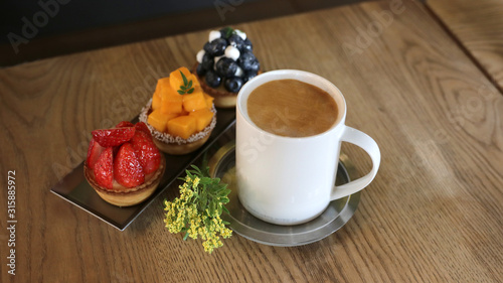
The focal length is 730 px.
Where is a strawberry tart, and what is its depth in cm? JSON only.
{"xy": [124, 163], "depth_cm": 59.9}
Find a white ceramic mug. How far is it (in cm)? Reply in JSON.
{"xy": [294, 160], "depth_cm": 55.8}
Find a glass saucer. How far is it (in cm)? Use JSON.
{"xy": [281, 232], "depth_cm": 60.3}
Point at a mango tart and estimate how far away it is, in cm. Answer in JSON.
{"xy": [179, 113], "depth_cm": 66.5}
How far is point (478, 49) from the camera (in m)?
0.811
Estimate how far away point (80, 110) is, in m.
0.724
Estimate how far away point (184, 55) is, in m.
0.798
